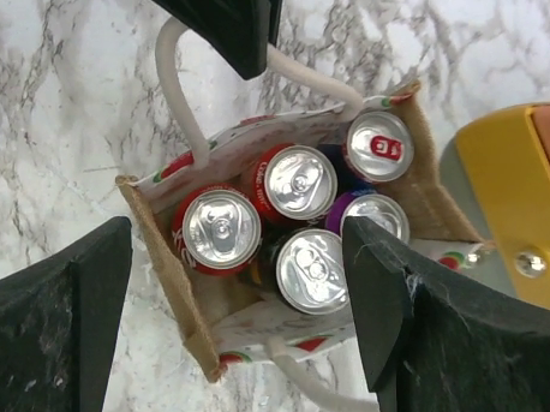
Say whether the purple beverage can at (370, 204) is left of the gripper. no
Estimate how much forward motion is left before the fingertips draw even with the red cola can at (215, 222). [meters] approx. 0.095 m
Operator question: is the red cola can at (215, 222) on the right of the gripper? no
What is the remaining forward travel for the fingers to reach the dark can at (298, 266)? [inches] approx. 2.4 in
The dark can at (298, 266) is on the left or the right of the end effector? right
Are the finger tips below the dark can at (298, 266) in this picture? no
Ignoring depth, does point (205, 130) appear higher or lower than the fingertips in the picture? higher
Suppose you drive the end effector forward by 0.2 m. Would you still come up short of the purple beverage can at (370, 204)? no
